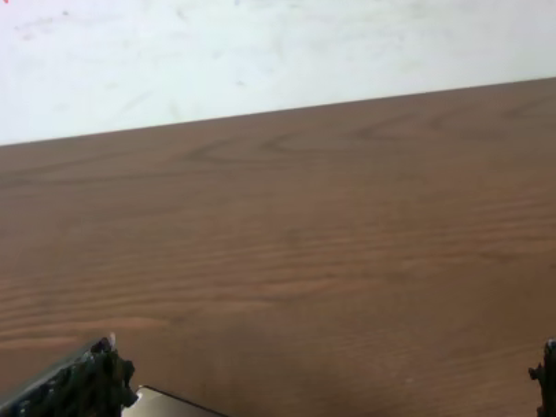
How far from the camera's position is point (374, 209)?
0.406 metres

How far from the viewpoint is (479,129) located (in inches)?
20.20

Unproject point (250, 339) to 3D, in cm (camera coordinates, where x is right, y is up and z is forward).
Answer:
(-1.7, -8.8, 30.5)

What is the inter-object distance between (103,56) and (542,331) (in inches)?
21.23

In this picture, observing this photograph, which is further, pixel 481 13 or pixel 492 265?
pixel 481 13

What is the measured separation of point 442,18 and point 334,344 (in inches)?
18.62

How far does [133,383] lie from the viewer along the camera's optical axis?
0.290 metres

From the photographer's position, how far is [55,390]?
77 millimetres

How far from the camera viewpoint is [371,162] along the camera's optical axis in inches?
18.77

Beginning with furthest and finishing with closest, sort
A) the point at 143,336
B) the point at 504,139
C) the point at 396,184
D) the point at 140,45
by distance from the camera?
the point at 140,45, the point at 504,139, the point at 396,184, the point at 143,336

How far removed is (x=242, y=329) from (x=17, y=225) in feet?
0.876

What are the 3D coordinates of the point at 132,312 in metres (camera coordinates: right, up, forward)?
(-0.104, -0.075, 0.341)

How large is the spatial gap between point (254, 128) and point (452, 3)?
305mm

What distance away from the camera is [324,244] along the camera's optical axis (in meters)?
0.374

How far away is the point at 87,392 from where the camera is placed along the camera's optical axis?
83 mm

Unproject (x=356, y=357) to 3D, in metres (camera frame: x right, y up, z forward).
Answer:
(0.050, -0.095, 0.280)

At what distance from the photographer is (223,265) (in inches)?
14.55

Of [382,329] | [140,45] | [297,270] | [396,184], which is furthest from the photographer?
[140,45]

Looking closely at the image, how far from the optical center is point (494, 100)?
57.6 centimetres

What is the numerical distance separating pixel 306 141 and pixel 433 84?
227mm

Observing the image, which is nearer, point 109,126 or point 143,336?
point 143,336

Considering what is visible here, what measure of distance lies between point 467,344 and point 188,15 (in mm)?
467

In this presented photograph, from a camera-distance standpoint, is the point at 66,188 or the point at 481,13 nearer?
the point at 66,188
